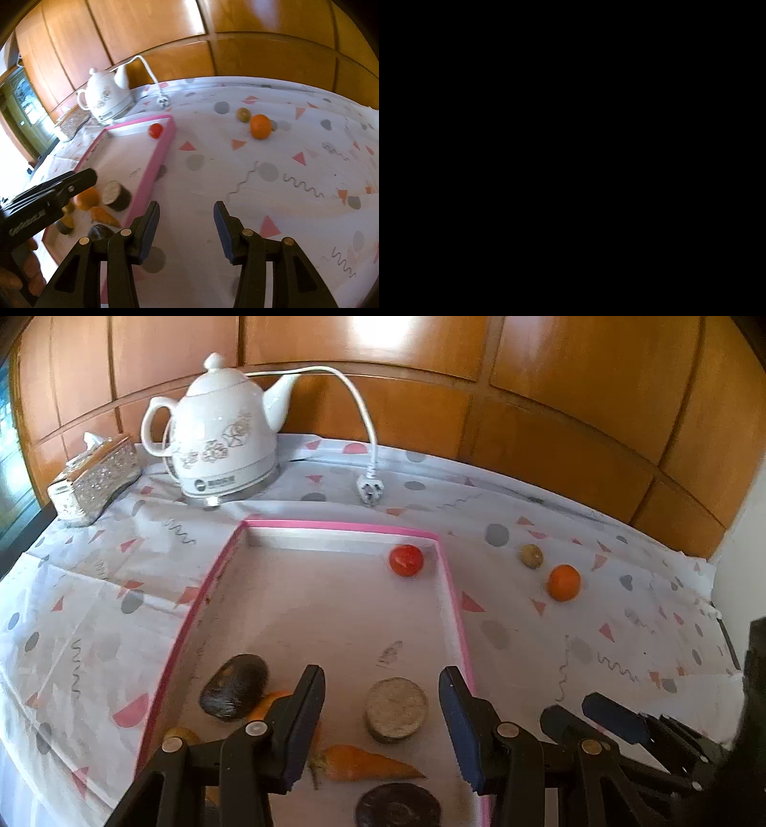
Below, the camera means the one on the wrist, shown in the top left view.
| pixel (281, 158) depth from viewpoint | 17.6 centimetres |
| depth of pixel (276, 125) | 21.8 centimetres |
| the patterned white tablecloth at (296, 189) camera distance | 14.1 centimetres |
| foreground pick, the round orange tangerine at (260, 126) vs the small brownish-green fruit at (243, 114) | the round orange tangerine |
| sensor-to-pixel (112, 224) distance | 15.8 centimetres |
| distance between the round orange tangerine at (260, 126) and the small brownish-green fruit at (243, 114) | 5.2 centimetres |
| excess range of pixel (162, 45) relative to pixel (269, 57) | 7.2 centimetres |
